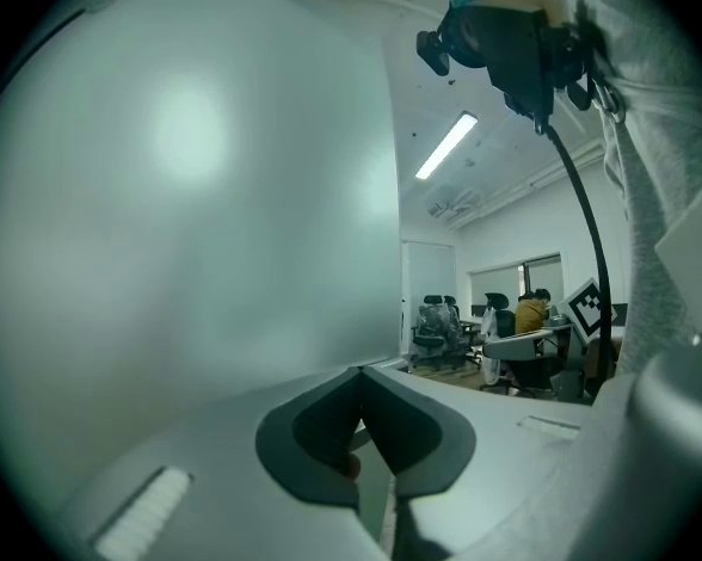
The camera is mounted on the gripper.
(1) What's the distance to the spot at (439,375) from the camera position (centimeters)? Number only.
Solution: 220.2
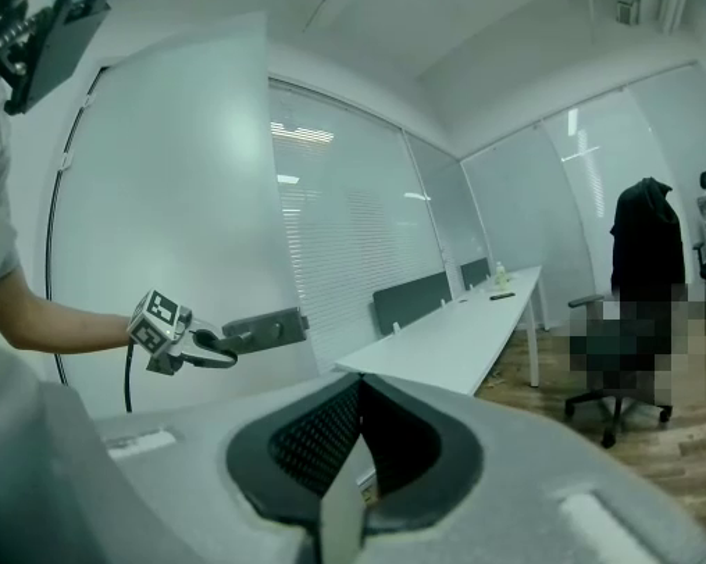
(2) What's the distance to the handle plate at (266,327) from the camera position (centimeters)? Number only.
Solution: 41.6
